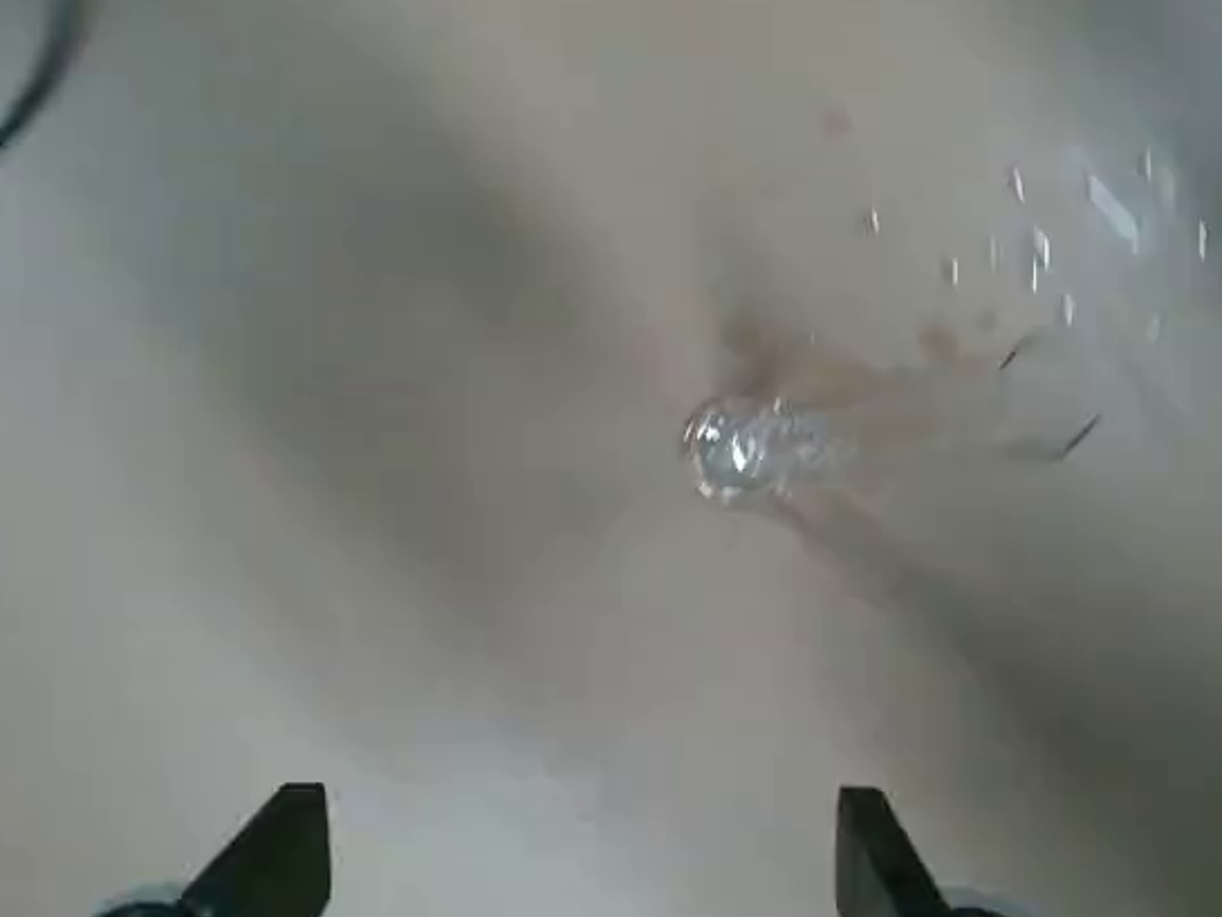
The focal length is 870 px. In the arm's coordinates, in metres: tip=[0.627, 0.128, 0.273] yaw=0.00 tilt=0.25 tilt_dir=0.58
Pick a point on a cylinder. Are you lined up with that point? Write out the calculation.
Cylinder: pixel (741, 445)
Going straight down, the gripper lands at: (507, 626)
Offset right in the picture: about 0.121 m
Offset up in the picture: about 0.090 m
Picture right, in the arm's axes = (cos(yaw), sin(yaw)) = (cos(0.00), sin(0.00)) = (1.000, 0.000)
Picture up, in the arm's axes = (-sin(yaw), cos(yaw)) = (0.000, 1.000)
Move = offset right * picture right + offset up * picture up = 0.121 * (1.000, 0.000) + 0.090 * (0.000, 1.000) = (0.121, 0.090) m
Target = tip + move = (0.627, 0.128) + (0.121, 0.090) = (0.748, 0.218) m
Length of the move = sqrt(0.121^2 + 0.090^2) = 0.151 m
Lined up (within 0.02 m)? 0.151 >= 0.02, so no
